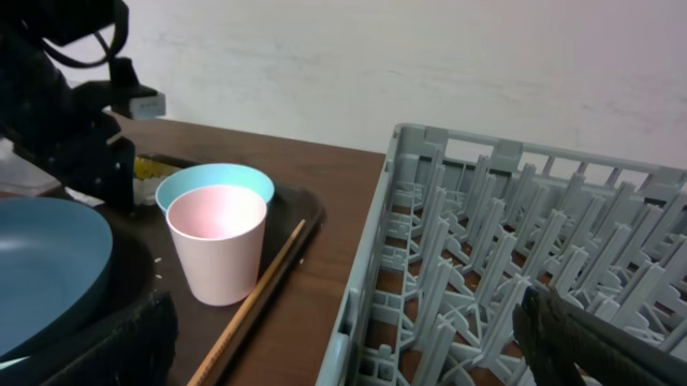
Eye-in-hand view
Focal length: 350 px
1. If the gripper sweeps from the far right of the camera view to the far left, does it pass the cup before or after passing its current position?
after
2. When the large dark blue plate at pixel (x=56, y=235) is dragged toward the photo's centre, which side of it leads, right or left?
right
